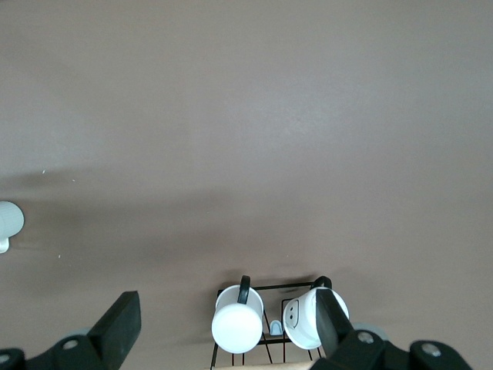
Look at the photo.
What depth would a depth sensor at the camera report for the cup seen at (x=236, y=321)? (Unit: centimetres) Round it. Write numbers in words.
fifty centimetres

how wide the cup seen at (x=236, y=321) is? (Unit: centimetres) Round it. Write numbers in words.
eight centimetres

